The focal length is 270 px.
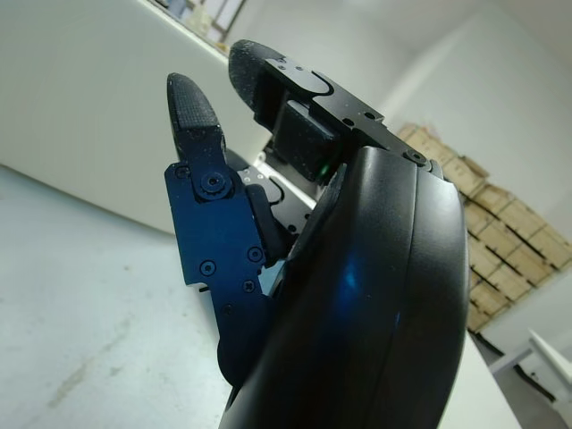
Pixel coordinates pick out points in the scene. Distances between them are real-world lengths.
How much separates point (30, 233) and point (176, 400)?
0.141 m

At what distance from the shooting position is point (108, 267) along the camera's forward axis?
189mm

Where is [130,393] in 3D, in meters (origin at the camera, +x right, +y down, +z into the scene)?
(-0.079, 0.098, 0.142)

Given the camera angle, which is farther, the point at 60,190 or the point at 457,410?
the point at 457,410

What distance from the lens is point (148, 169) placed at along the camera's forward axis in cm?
21.9

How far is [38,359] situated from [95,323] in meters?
0.031

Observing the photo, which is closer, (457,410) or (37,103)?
(37,103)

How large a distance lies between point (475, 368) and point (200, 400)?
515 millimetres

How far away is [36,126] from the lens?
18.4cm

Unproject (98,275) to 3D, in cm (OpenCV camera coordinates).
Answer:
(-12.1, 4.3, 18.0)

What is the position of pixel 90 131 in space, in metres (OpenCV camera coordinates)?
(-0.136, -0.057, 0.194)

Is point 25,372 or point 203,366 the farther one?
point 203,366

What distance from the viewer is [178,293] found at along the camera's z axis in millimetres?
207

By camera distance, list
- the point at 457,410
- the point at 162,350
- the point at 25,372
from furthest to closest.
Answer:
1. the point at 457,410
2. the point at 162,350
3. the point at 25,372

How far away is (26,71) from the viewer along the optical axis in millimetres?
166

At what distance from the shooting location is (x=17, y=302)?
5.57 inches

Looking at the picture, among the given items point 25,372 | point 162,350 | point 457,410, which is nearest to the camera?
point 25,372

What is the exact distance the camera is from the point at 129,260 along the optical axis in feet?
0.666

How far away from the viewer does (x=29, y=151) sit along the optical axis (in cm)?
19.2

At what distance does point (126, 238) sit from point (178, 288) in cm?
5.8

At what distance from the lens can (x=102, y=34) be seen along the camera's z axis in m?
0.164
